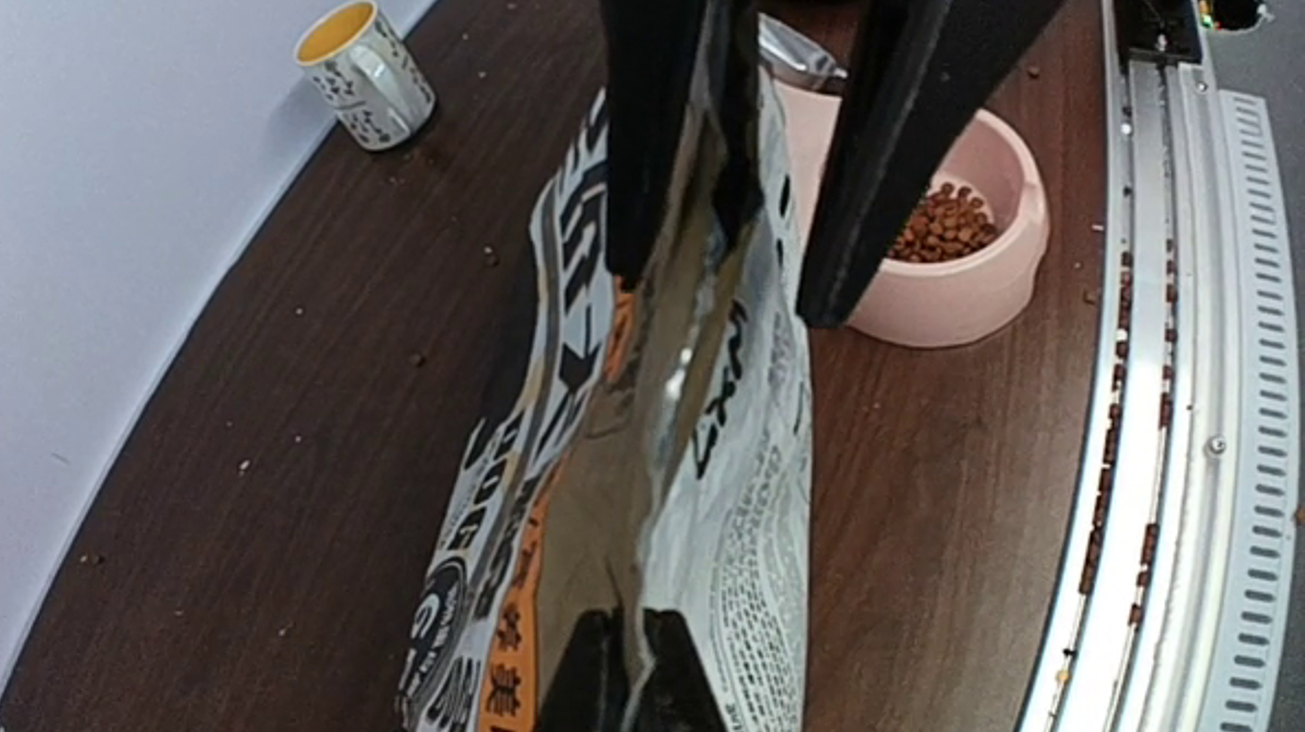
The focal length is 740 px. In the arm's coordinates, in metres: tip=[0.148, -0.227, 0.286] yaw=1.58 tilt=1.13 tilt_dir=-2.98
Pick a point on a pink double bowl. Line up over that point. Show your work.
Pink double bowl: at (917, 305)
Where the gripper would land: (719, 688)
Offset right in the image ≈ 0.084 m
Offset up in the image ≈ 0.200 m
Image right, in the arm's axes = (cos(yaw), sin(yaw)) = (cos(1.58), sin(1.58)) = (-0.009, 1.000)
Image up, in the arm's axes = (-sin(yaw), cos(yaw)) = (-1.000, -0.009)
Move = offset right × image right + offset up × image up = 0.084 × (-0.009, 1.000) + 0.200 × (-1.000, -0.009) = (-0.201, 0.082) m
Target = tip + move = (0.148, -0.227) + (-0.201, 0.082) = (-0.053, -0.145) m
Distance to move = √((-0.201)² + 0.082²) = 0.217 m
Lined up already (within 0.02 m)? 0.217 ≥ 0.02, so no
